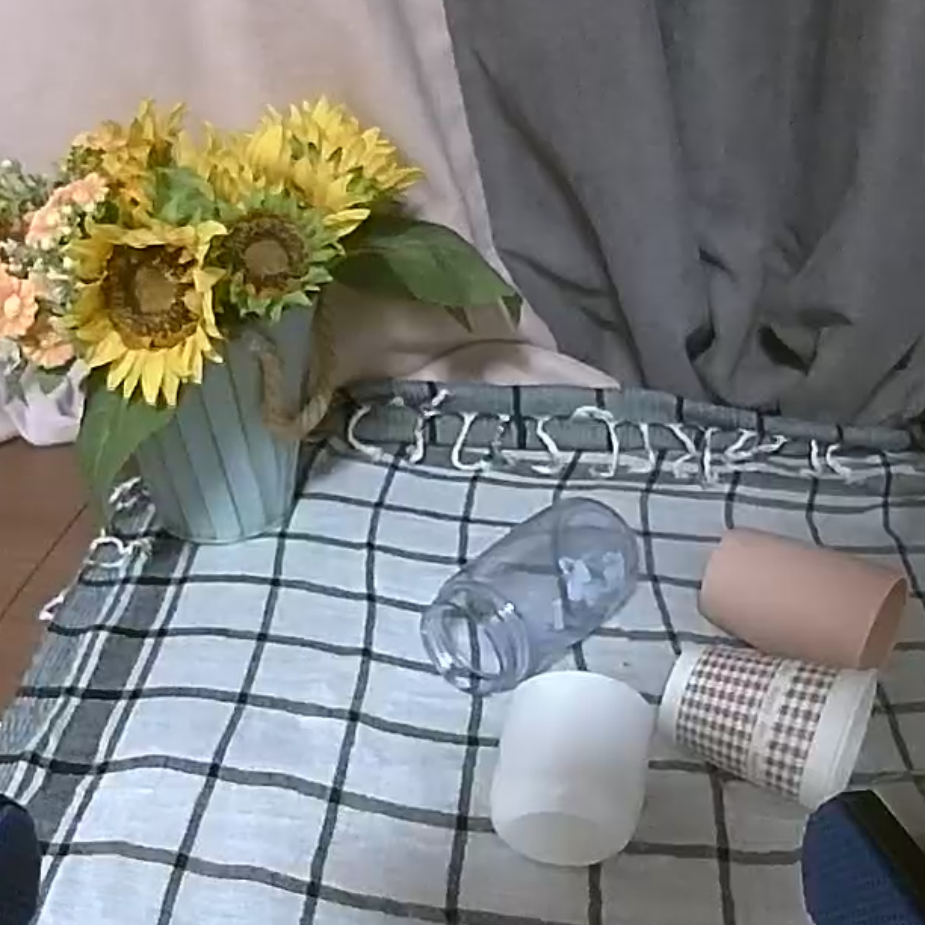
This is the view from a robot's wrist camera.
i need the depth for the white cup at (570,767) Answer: 36.1 cm
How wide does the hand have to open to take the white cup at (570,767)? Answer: 6.4 cm
